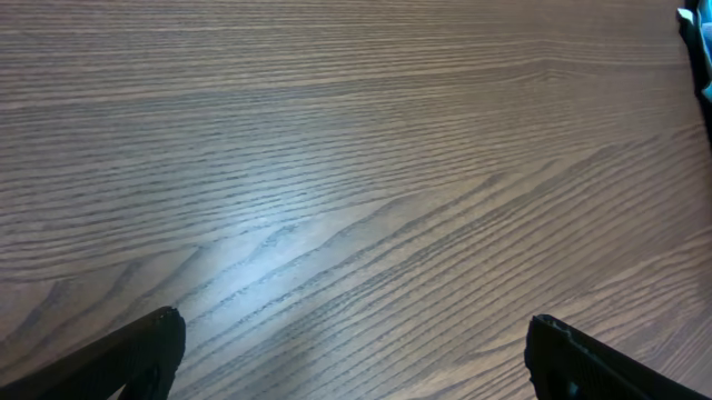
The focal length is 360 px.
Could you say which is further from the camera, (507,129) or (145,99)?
(507,129)

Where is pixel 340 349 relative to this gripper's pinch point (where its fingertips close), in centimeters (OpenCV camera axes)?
(-0.9, 5.7, 12.4)

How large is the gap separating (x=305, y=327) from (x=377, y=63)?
197 mm

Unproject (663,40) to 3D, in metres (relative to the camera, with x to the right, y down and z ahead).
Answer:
(0.409, -0.215, 0.477)

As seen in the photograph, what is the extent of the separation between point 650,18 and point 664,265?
0.34 metres

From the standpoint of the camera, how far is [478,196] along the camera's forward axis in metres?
0.29

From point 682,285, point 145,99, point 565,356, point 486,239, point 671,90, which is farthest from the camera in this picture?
point 671,90

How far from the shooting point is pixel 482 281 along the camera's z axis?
272mm

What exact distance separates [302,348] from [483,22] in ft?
1.06

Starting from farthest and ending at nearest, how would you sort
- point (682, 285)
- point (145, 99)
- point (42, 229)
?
point (682, 285)
point (145, 99)
point (42, 229)

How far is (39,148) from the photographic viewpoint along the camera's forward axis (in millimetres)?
181

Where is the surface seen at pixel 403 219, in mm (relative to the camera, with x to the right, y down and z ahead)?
(32, 13, 256)

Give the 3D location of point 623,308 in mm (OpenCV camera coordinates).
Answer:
(245, 99, 329)

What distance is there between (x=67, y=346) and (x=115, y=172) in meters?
0.09

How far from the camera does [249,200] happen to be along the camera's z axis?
21.7cm

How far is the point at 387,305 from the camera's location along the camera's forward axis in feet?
0.78

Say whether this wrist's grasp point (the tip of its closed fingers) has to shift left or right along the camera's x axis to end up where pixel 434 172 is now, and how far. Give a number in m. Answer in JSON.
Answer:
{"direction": "right", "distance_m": 0.060}

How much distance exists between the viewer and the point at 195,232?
7.92 inches

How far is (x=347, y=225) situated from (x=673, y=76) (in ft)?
1.67

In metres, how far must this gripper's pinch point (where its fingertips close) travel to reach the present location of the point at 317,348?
0.13

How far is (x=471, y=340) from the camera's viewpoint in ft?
0.84

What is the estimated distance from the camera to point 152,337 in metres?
0.08

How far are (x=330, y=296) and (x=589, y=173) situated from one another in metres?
0.29

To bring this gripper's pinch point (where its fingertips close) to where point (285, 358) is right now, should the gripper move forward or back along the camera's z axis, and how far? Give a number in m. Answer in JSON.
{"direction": "forward", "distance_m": 0.110}

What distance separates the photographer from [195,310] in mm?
193

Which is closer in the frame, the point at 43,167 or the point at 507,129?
the point at 43,167

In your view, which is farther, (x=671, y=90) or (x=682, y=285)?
(x=671, y=90)
